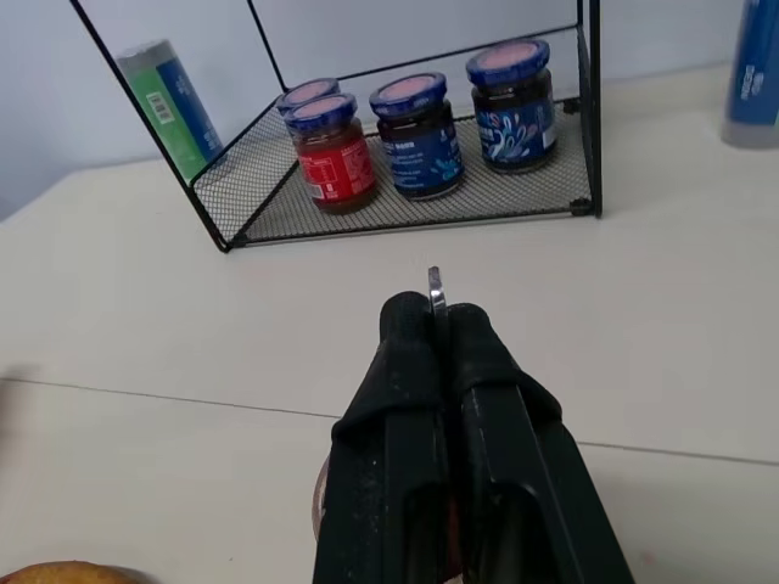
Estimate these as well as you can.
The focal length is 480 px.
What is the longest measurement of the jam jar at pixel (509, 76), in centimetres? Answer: Best guess, 9.3 centimetres.
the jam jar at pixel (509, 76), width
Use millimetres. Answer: Roughly 54 millimetres.
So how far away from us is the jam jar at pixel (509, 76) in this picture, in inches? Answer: About 12.7 inches.
